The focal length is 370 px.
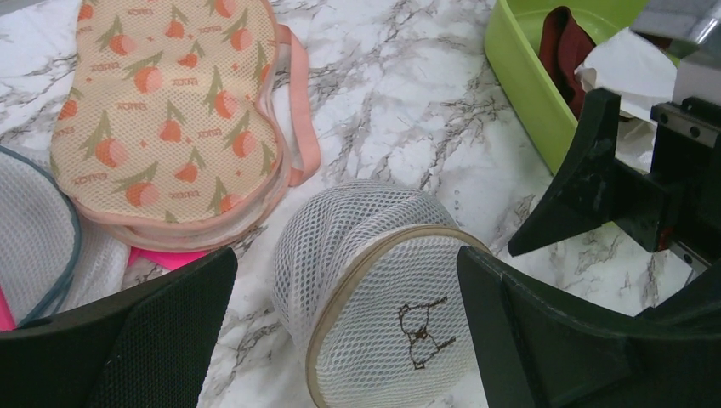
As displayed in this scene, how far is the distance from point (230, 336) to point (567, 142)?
386mm

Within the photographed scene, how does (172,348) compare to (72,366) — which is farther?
(172,348)

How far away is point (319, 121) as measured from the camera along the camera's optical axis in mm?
398

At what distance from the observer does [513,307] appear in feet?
0.317

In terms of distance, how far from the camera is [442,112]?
444 mm

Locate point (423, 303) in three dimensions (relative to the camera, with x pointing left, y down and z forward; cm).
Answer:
(-4.2, 6.6, 25.7)

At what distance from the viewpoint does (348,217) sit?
10.54 inches

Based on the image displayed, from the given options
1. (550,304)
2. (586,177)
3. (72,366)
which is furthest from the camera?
(586,177)

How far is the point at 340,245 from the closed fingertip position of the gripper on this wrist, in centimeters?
10.2

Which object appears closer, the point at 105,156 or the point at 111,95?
the point at 105,156

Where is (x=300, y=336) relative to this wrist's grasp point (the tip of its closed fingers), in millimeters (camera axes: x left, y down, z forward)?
(35, 67, 98)

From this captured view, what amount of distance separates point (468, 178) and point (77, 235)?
0.365 metres

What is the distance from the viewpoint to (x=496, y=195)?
1.380 feet

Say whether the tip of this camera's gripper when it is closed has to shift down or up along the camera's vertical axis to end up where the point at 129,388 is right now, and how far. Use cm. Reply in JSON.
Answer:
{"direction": "down", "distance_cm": 2.1}

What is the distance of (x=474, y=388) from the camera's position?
341mm

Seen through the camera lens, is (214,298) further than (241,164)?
No

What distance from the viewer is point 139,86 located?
0.321 m

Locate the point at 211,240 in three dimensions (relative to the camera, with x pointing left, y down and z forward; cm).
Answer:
(12.6, 2.6, 30.3)

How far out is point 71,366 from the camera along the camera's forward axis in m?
0.065

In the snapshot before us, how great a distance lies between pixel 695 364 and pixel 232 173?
12.99 inches

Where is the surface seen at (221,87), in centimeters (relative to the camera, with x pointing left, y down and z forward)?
(13.9, -11.8, 35.7)

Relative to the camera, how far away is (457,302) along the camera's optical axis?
0.880ft

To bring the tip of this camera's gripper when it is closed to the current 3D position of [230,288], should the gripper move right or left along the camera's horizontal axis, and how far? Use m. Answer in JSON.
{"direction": "left", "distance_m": 0.045}

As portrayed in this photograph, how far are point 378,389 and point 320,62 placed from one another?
13.63 inches

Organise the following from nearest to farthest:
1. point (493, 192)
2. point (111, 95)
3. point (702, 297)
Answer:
1. point (702, 297)
2. point (111, 95)
3. point (493, 192)

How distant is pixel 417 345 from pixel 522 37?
1.139 feet

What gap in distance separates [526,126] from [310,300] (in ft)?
1.161
